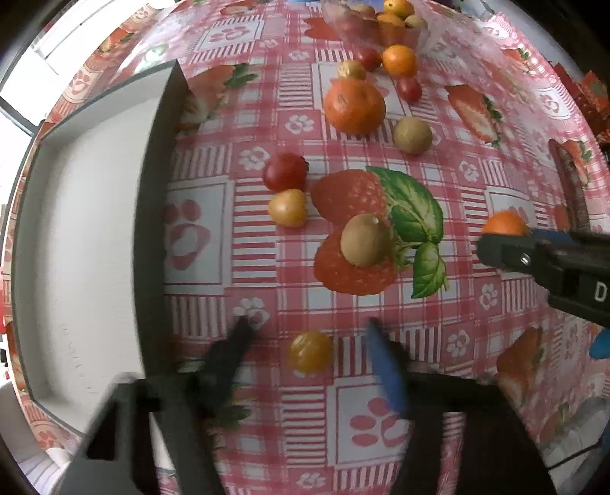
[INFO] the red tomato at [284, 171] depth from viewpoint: 12 cm
